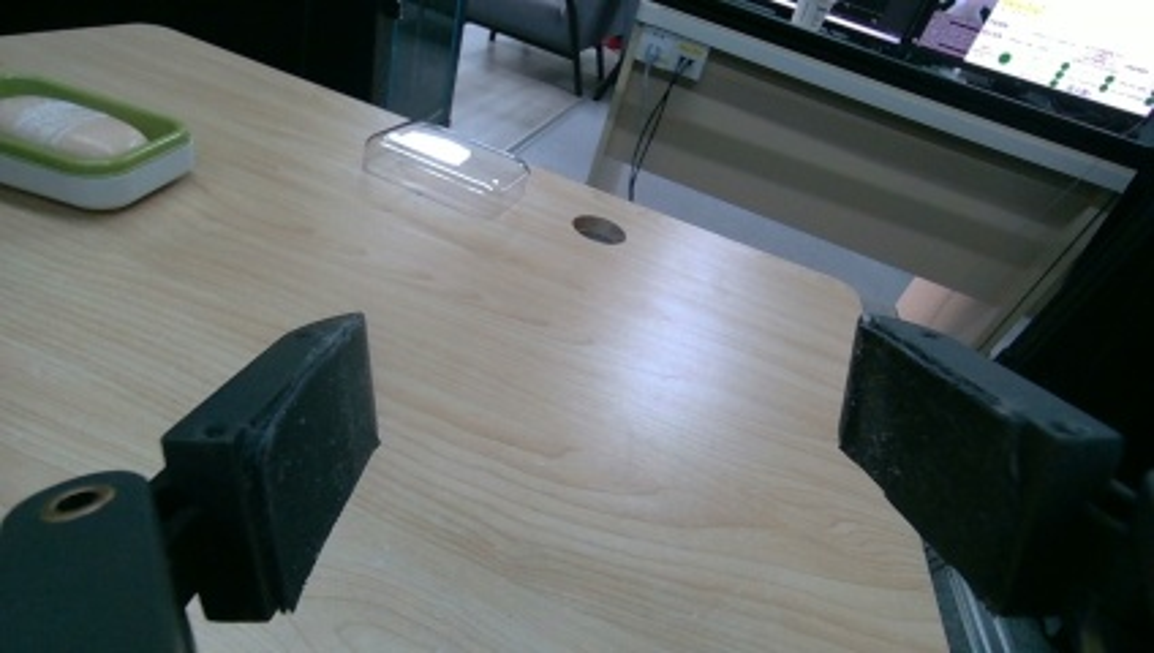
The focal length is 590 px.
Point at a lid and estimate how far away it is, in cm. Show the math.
Location: (442, 164)
Endpoints: (370, 138), (520, 195)
Apparent span = √((520 - 370)² + (195 - 138)²) = 160 px
Real span ≈ 13.3 cm
Depth = focal length × real span / apparent span = 590 × 13.3 / 160 = 49.0 cm
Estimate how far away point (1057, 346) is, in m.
1.160
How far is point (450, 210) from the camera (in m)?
0.483
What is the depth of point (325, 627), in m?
0.210
